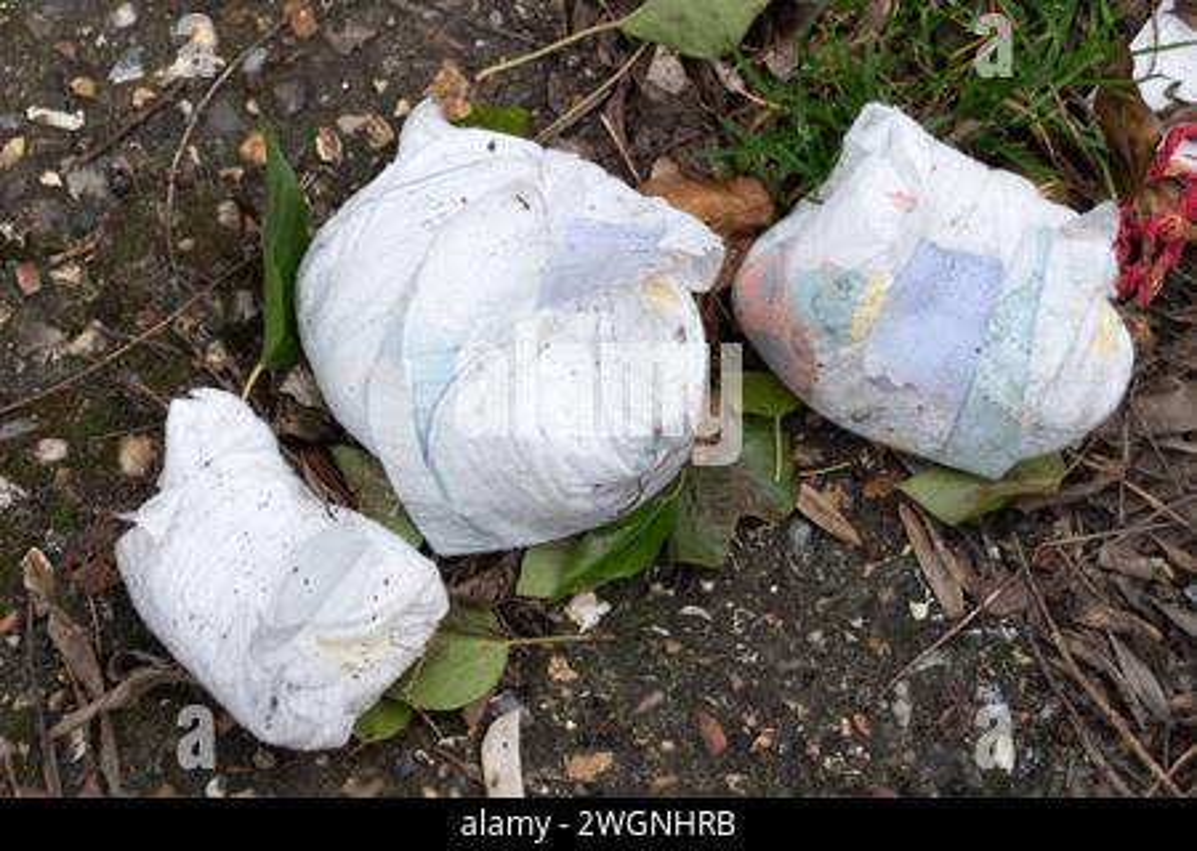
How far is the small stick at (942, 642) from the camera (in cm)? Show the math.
Edges: (883, 690), (1004, 588)
Physical size ≈ 5.2 cm
Size in pixels = √((1004 − 883)² + (690 − 588)²) = 158 px
Focal length ≈ 2500 px
Depth = focal length × physical size / size in pixels = 2500 × 5.2 / 158 = 82.3 cm
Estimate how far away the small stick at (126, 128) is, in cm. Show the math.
Edges: (72, 170), (187, 82)
Physical size ≈ 5.0 cm
Size in pixels = √((187 − 72)² + (170 − 82)²) = 145 px
Depth = focal length × physical size / size in pixels = 2500 × 5.0 / 145 = 86.2 cm
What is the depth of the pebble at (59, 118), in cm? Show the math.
Edges: (25, 116), (85, 121)
Physical size ≈ 2.1 cm
Size in pixels = √((85 − 25)² + (121 − 116)²) = 60 px
Depth = focal length × physical size / size in pixels = 2500 × 2.1 / 60 = 87.5 cm
